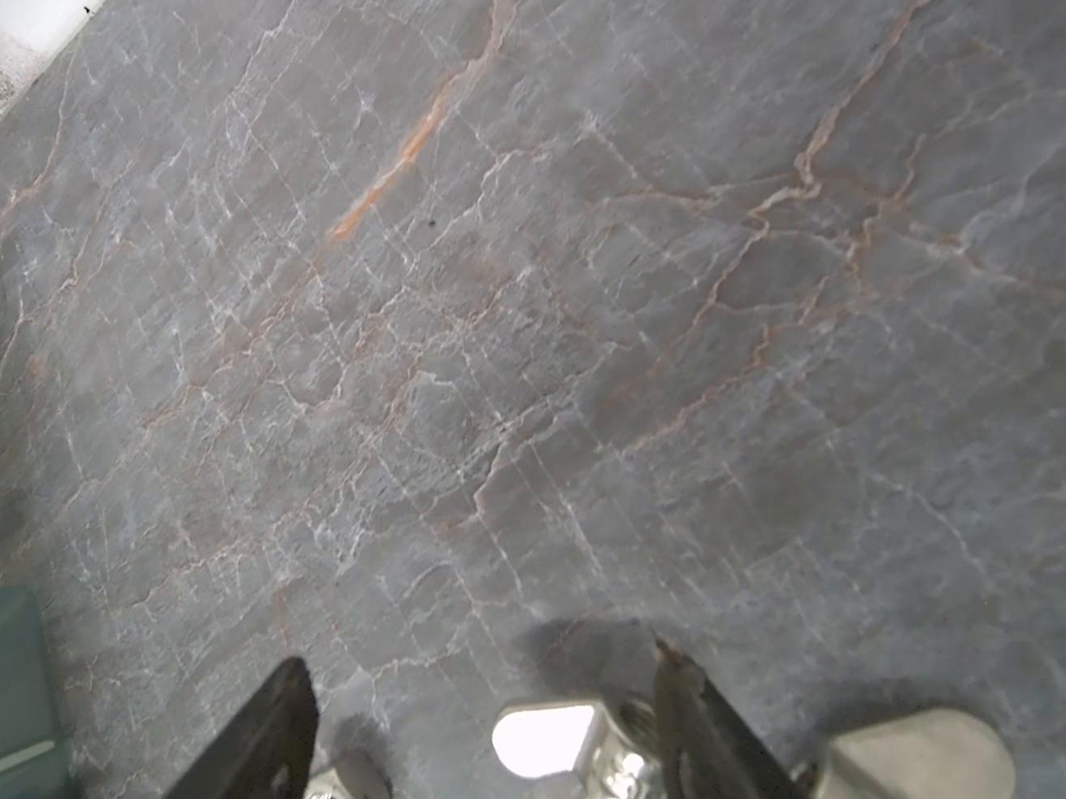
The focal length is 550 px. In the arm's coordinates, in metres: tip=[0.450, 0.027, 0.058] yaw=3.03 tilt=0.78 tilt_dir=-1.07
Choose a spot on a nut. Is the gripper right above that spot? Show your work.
Nut: pixel (559, 739)
Going straight down, the gripper lands at: (568, 623)
Error right in the picture ≈ 0.003 m
Error up in the picture ≈ -0.019 m
Picture right, in the arm's axes = (cos(yaw), sin(yaw)) = (cos(3.03), sin(3.03)) = (-0.994, 0.111)
Picture up, in the arm's axes = (-sin(yaw), cos(yaw)) = (-0.111, -0.994)
Move = error right · picture right + error up · picture up = 0.003 · (-0.994, 0.111) + (-0.019) · (-0.111, -0.994) = (-0.001, 0.019) m
Goal = tip + move = (0.450, 0.027) + (-0.001, 0.019) = (0.449, 0.046) m
Length of the move = √((-0.001)² + 0.019²) = 0.019 m
Lined up (within 0.02 m)? 0.019 < 0.02, so yes
